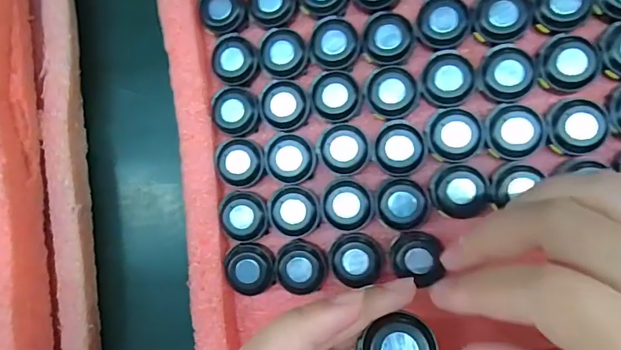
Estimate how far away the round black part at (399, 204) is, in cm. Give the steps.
Edges: (376, 204), (428, 204)
True size ≈ 2.8 cm
Apparent size = 428 - 376 = 52 px
Focal length ≈ 440 px
Depth = focal length · true size / apparent size = 440 · 2.8 / 52 = 23.7 cm
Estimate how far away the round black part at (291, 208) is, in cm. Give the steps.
Edges: (294, 185), (294, 236)
True size ≈ 2.9 cm
Apparent size = 236 - 185 = 51 px
Depth = focal length · true size / apparent size = 440 · 2.9 / 51 = 25.0 cm
